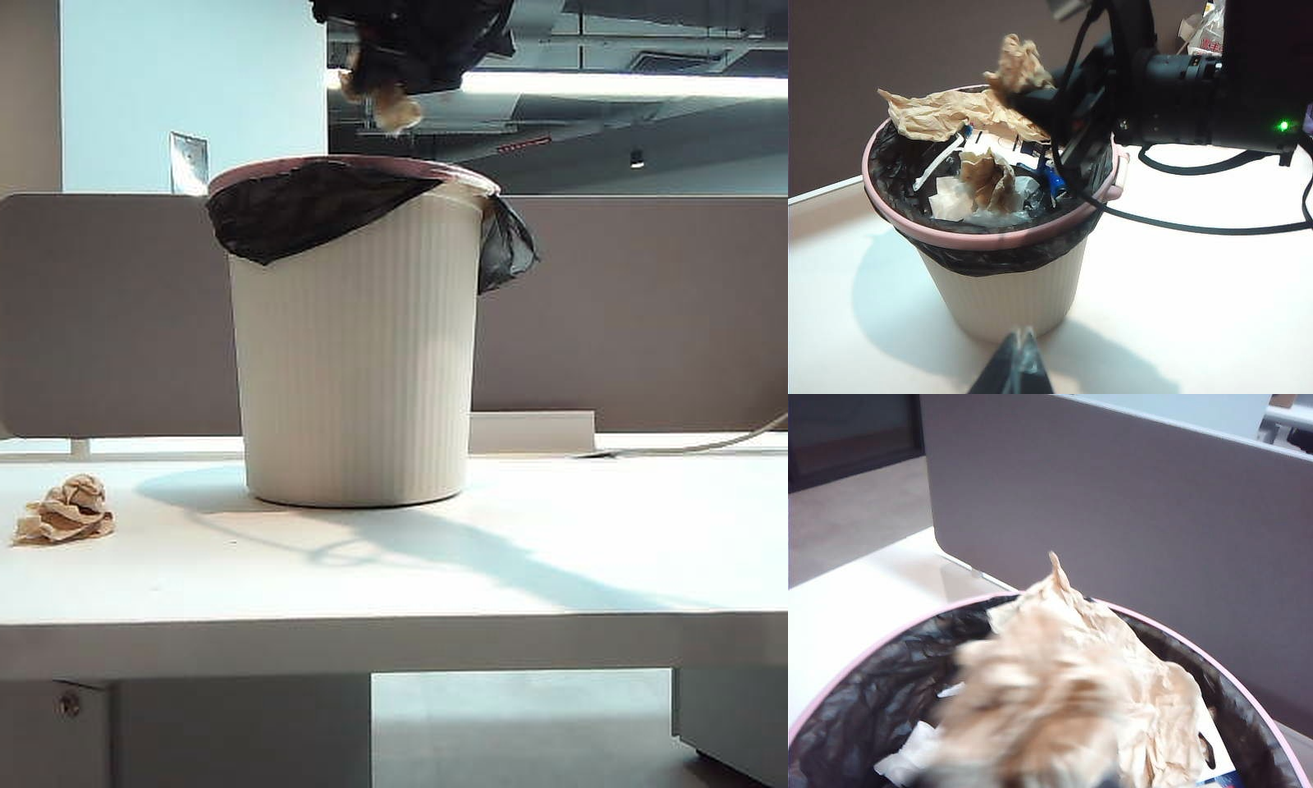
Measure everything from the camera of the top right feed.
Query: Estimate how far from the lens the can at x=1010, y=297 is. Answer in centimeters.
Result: Around 39.1 centimeters.
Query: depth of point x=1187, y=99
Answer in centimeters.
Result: Depth: 22.6 centimeters.
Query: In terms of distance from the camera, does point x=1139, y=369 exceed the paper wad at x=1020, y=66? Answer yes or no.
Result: yes
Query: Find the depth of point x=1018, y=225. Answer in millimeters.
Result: Point x=1018, y=225 sits about 306 millimeters away.
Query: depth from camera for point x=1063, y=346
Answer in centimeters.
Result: It's about 49.7 centimeters away.
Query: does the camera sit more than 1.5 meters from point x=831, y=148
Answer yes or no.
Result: no
